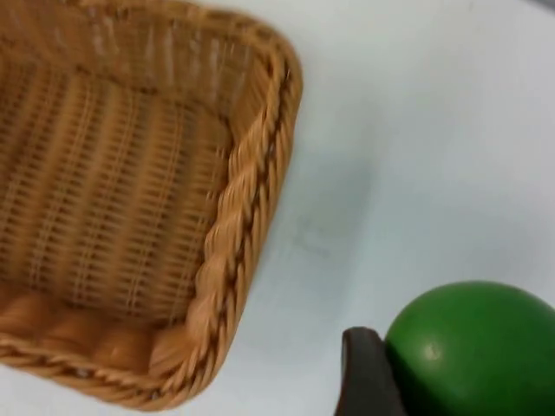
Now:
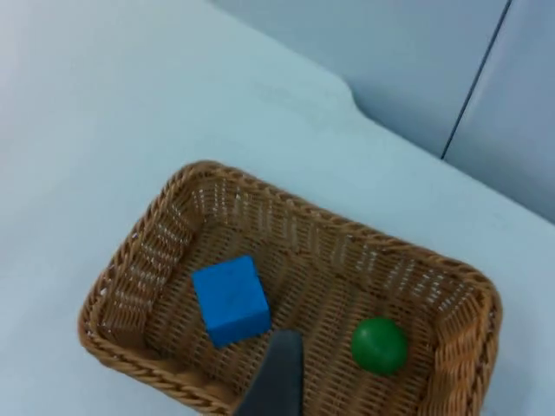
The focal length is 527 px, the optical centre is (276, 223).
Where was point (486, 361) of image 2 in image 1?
[274, 163]
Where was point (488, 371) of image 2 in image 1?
[277, 177]
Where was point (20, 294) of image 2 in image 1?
out of view
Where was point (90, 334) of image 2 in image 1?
out of view
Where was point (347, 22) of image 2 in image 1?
out of view
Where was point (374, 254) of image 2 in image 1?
[108, 22]
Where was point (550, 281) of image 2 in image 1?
[399, 25]
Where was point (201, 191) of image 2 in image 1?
out of view
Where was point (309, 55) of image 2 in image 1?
out of view
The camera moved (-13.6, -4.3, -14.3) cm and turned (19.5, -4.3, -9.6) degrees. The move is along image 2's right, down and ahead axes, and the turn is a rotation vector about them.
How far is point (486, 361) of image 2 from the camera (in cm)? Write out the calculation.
Same point in image 1: (274, 163)
Lens distortion: small
Without the rotation = (274, 163) rotated by (-19.5, 4.3, 9.6) degrees = (309, 348)
Parallax in x = 309 - 486 = -177 px
Pixels from centre = 309 - 276 = 33 px
Depth = (focal length * move right - pixels from centre * move ahead) / parallax = (527 * (-13.6) - 33 * (-14.3)) / (-177) = (-7167.2 - (-471.9)) / (-177) = -6695.3 / (-177) = 37.8 cm
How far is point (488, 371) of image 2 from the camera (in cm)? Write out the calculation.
Same point in image 1: (277, 177)
Lens distortion: small
Without the rotation = (277, 177) rotated by (-19.5, 4.3, 9.6) degrees = (310, 363)
Parallax in x = 310 - 488 = -178 px
Pixels from centre = 310 - 276 = 34 px
Depth = (focal length * move right - pixels from centre * move ahead) / parallax = (527 * (-13.6) - 34 * (-14.3)) / (-178) = (-7167.2 - (-486.2)) / (-178) = -6681 / (-178) = 37.5 cm
